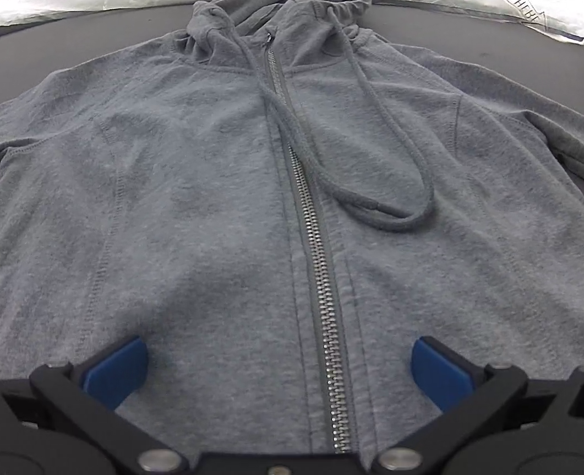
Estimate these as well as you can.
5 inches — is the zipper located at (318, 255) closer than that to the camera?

no

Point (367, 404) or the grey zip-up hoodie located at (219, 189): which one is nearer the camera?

point (367, 404)

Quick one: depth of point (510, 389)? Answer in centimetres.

7.4 centimetres

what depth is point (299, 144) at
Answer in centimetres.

23.1 centimetres

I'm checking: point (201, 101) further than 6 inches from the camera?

yes

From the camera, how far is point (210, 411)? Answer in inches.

5.2 inches

